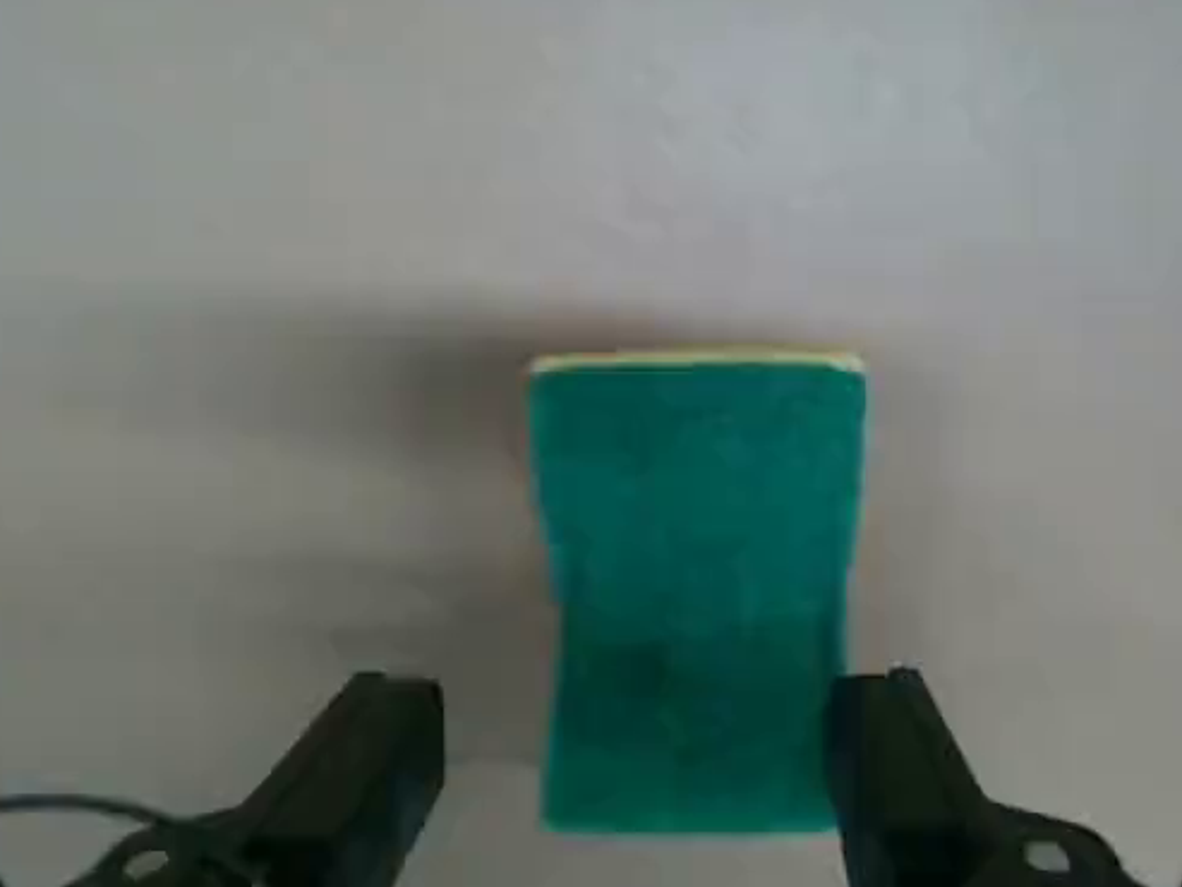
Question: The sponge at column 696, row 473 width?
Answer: Approximately 6.0 centimeters

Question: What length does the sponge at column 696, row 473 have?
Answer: Approximately 10.2 centimeters

